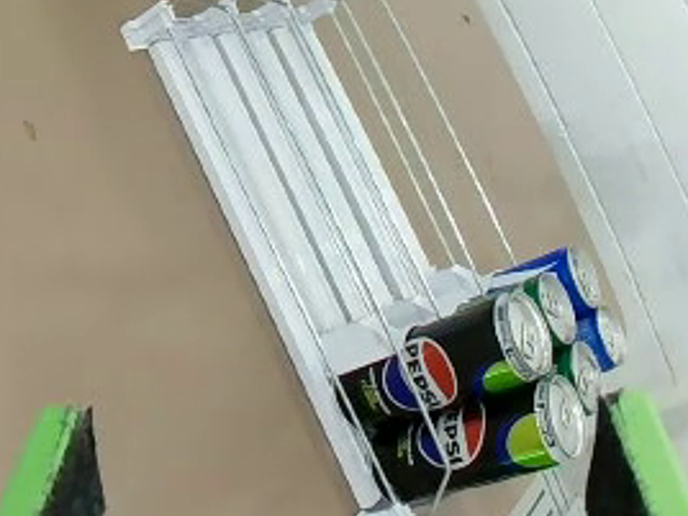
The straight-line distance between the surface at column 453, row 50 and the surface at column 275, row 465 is 61.4 cm.
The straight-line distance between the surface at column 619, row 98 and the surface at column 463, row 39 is 101.0 cm.
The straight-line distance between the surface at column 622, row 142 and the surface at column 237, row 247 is 156.1 cm.
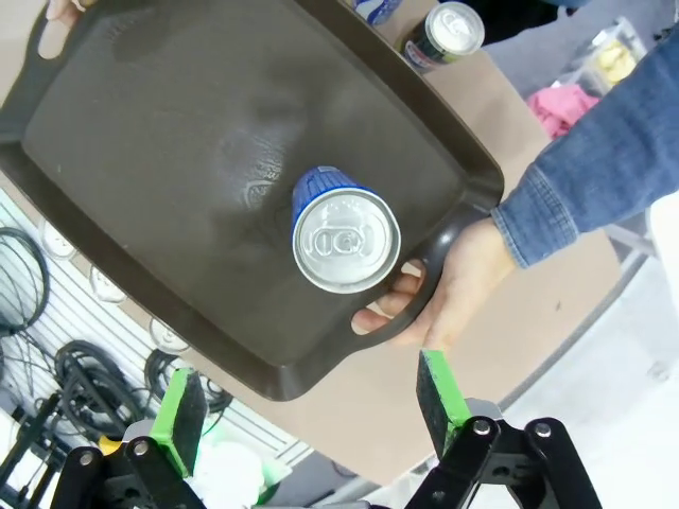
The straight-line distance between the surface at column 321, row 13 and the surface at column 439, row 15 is 11.8 cm.
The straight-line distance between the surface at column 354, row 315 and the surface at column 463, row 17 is 29.4 cm.
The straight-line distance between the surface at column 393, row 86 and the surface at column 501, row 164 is 26.1 cm.
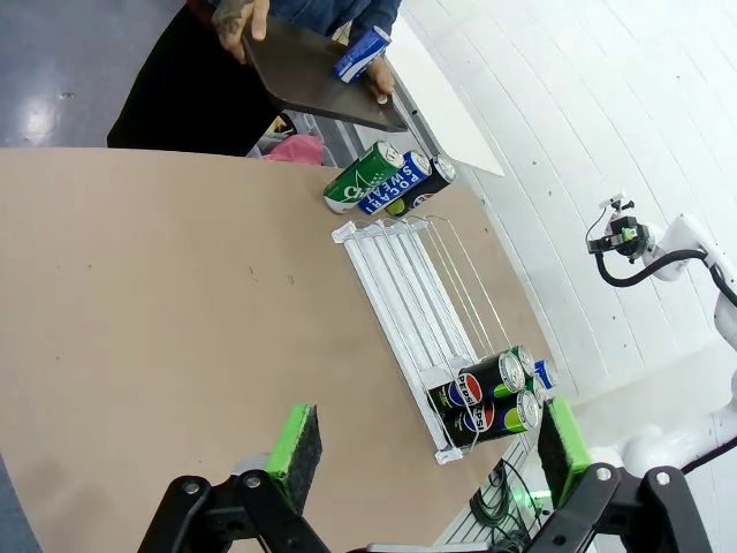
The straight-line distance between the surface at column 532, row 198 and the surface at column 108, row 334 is 192.9 cm.
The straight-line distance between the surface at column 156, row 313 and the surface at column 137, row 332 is 2.9 cm.
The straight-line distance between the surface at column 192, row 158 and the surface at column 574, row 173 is 176.5 cm.
